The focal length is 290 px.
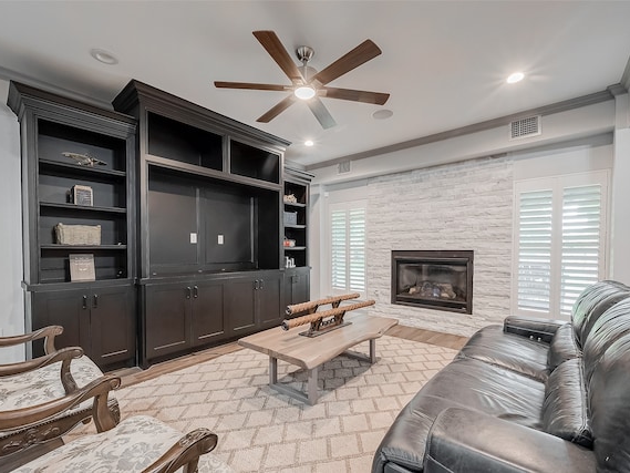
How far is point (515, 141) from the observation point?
3505mm

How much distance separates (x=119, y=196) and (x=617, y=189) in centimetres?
494

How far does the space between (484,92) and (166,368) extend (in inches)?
163

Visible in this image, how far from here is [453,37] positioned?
2.17 meters

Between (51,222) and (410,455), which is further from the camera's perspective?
(51,222)

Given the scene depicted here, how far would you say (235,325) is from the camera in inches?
140

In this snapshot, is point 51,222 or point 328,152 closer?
point 51,222

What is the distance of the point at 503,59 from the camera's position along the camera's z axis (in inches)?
96.0

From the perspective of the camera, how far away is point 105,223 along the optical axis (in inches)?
117

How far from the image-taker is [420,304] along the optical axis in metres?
4.42

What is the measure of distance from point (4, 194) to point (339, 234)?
4314 mm

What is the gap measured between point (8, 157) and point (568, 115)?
17.8 feet

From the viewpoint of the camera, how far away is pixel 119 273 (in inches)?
118

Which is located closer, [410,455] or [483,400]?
[410,455]

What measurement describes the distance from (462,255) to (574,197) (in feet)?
4.26

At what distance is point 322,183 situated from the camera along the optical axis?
17.5ft

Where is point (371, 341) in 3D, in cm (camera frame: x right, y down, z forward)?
(54, 102, 288)

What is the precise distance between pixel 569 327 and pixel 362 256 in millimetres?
3098

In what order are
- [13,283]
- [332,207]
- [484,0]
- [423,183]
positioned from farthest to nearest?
[332,207] → [423,183] → [13,283] → [484,0]

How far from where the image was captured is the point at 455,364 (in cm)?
182

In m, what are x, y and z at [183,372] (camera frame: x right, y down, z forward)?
(-1.24, 1.28, 2.71)

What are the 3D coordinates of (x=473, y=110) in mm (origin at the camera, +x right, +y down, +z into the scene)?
(1768, -1414, 3367)

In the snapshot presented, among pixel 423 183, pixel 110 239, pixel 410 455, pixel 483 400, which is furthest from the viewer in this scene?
pixel 423 183
